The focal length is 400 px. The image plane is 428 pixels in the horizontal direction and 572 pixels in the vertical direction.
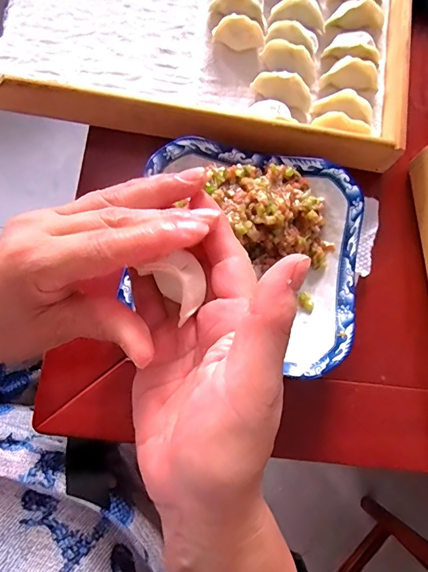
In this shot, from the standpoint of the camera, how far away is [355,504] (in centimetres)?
96.1

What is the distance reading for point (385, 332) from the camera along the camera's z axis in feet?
1.15

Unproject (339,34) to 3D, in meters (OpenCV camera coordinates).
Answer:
(0.124, -0.250, 0.398)

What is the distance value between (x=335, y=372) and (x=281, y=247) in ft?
0.38

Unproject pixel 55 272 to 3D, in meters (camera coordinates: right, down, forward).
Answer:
(-0.073, -0.006, 0.185)

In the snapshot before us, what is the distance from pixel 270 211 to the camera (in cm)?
30.9

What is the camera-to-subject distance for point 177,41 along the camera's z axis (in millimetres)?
402

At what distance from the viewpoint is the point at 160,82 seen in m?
0.39

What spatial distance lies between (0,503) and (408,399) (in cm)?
31.2

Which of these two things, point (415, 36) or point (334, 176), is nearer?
point (334, 176)

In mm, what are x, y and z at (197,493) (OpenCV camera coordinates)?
(-7, 86, 166)

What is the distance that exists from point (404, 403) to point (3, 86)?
1.434 ft

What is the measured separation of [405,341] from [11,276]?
0.31 meters

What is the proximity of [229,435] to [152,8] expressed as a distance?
0.43 meters

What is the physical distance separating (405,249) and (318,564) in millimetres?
867

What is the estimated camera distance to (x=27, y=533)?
0.733ft

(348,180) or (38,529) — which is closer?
(38,529)

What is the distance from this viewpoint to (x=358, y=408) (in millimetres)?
337

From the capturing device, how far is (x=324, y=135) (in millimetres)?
347

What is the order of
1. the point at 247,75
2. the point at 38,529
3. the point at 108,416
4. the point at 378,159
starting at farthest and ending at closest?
the point at 247,75, the point at 378,159, the point at 108,416, the point at 38,529

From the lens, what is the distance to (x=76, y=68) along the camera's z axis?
15.31 inches

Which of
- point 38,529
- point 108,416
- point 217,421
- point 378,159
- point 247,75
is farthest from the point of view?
point 247,75

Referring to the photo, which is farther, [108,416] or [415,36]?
[415,36]
